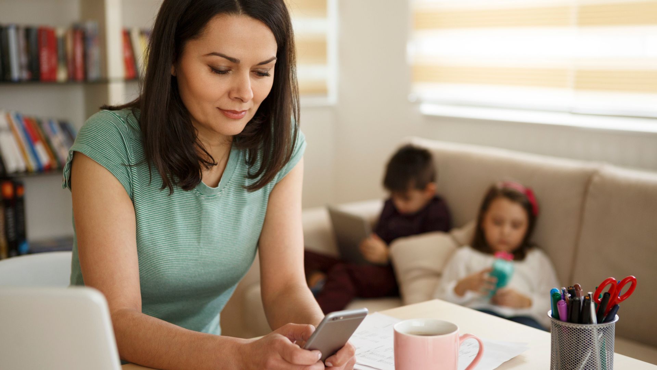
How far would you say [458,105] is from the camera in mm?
3229

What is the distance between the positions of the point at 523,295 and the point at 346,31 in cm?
239

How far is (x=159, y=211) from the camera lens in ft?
3.92

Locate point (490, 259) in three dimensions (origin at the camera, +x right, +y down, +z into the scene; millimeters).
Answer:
(569, 262, 2193)

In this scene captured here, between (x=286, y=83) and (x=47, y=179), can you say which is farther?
(x=47, y=179)

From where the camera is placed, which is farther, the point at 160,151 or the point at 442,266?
the point at 442,266

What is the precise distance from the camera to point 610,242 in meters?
2.01

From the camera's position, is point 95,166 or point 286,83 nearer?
point 95,166

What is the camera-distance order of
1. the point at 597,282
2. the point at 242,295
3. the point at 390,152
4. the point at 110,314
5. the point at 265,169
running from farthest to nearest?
1. the point at 390,152
2. the point at 242,295
3. the point at 597,282
4. the point at 265,169
5. the point at 110,314

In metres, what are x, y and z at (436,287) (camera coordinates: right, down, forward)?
(0.39, 0.37, 2.27)

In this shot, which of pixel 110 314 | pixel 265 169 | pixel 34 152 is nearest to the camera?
pixel 110 314

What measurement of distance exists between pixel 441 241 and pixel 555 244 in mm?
423

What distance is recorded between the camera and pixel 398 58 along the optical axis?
3582mm

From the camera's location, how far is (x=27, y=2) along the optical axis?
10.0 ft

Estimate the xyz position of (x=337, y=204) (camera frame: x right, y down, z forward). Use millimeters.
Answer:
(62, 127, 4117)

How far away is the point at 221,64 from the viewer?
1.13 metres

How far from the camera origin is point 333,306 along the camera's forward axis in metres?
2.24

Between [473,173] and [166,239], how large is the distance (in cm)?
160

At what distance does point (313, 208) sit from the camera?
4039 millimetres

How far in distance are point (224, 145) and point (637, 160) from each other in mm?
1853

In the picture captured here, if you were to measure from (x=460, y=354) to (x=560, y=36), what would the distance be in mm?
2133

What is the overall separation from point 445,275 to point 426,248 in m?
0.15

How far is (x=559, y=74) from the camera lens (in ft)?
9.11
